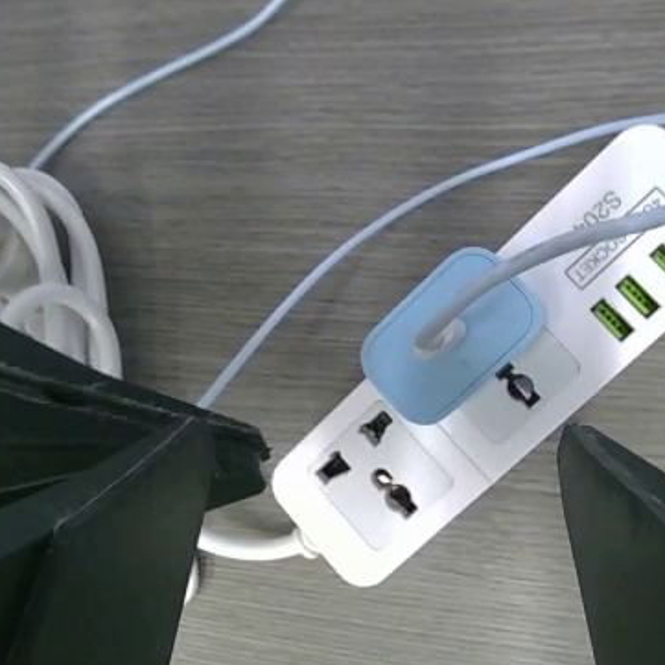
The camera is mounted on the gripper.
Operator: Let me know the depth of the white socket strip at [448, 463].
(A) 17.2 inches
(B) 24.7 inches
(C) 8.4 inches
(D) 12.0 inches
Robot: C
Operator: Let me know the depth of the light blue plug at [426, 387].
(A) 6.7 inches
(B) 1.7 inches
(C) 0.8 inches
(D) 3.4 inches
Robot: A
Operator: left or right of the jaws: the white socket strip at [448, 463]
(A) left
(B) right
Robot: B
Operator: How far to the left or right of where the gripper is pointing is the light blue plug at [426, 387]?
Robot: Right 0.4 inches
